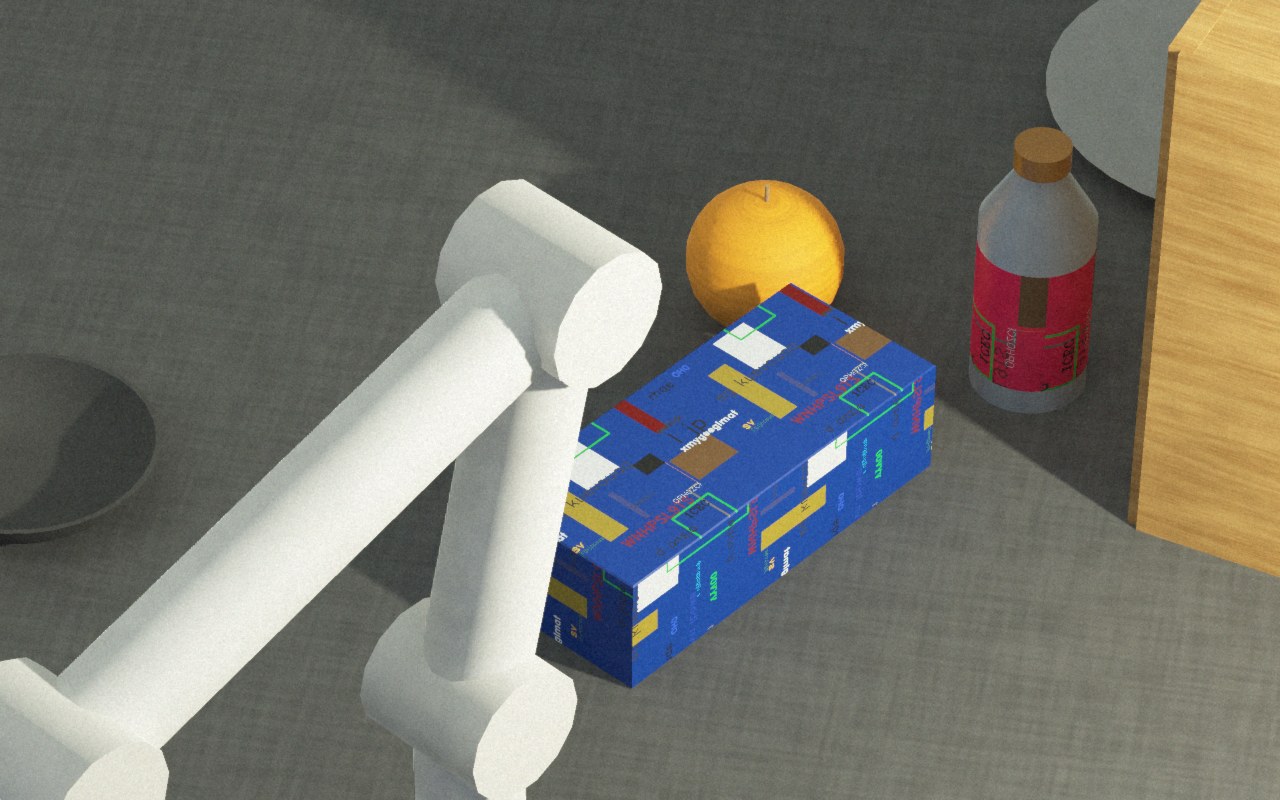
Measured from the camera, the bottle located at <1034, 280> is 3.0 m away.
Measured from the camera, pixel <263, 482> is 2.4 m away.
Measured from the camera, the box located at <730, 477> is 2.9 m away.
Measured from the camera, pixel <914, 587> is 2.9 m away.
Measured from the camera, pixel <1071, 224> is 2.9 m away.
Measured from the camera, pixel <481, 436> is 2.5 m away.
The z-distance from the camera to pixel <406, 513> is 2.9 m.
